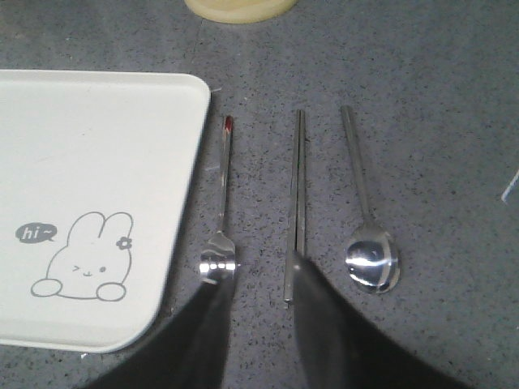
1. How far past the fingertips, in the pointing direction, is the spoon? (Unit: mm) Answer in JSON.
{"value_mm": 151}
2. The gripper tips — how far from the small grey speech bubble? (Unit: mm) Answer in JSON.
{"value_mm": 261}
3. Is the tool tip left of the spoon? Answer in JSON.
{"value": true}
